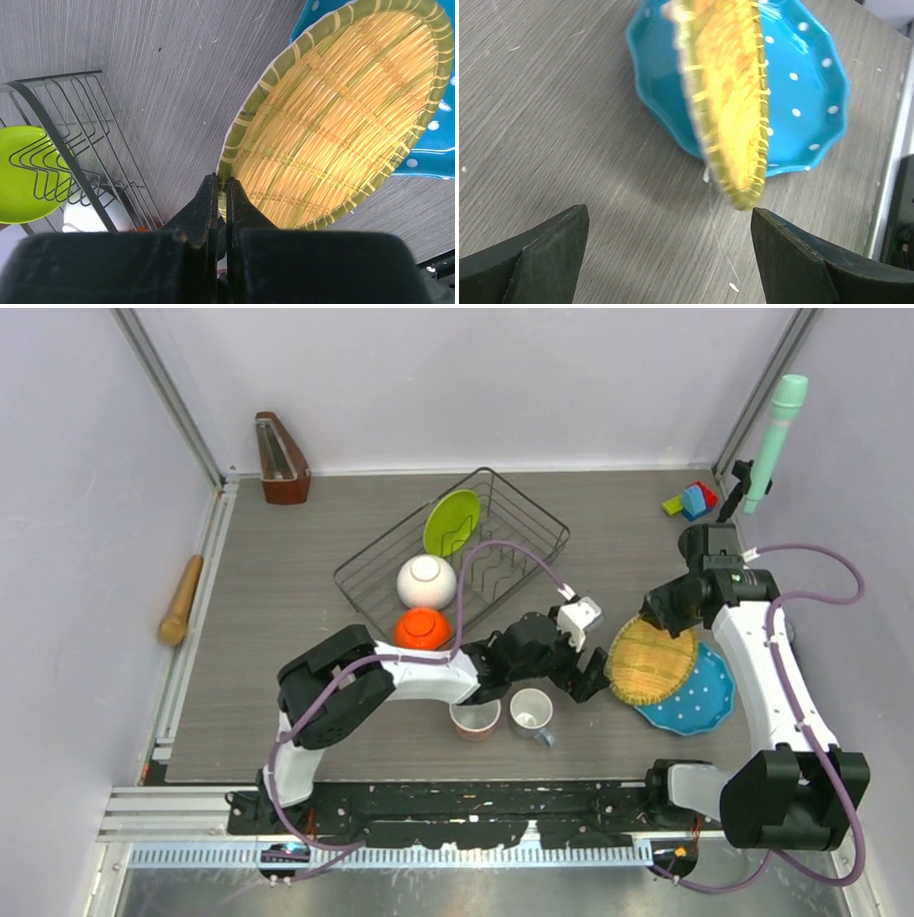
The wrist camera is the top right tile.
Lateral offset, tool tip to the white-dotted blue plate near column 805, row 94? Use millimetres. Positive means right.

+121

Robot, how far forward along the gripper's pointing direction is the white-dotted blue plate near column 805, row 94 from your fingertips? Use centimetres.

15.7

